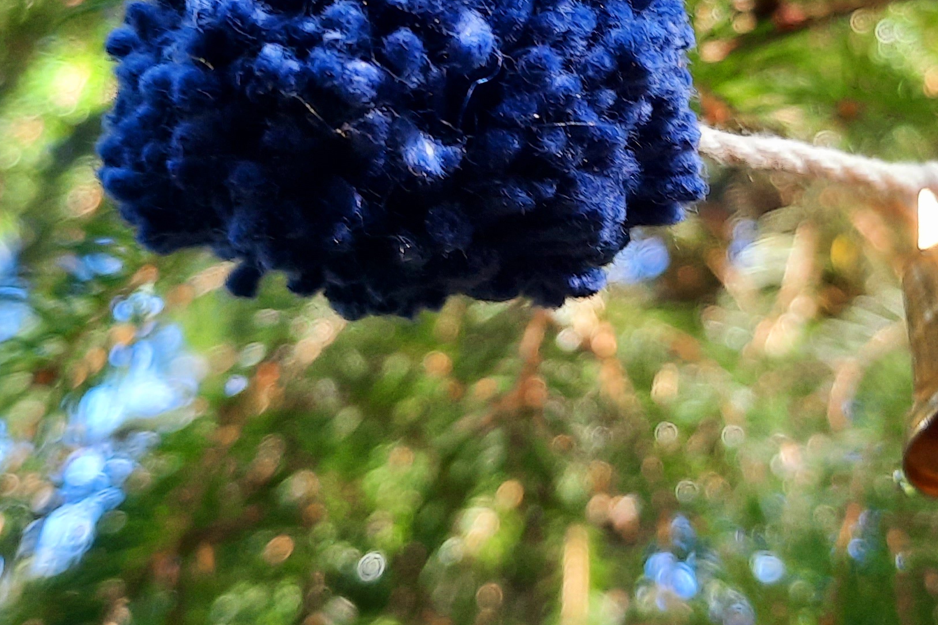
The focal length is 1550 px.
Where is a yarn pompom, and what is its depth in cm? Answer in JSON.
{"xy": [401, 64], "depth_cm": 12.1}
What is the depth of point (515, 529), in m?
0.275
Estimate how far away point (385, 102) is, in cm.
12.2
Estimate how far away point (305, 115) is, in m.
0.123
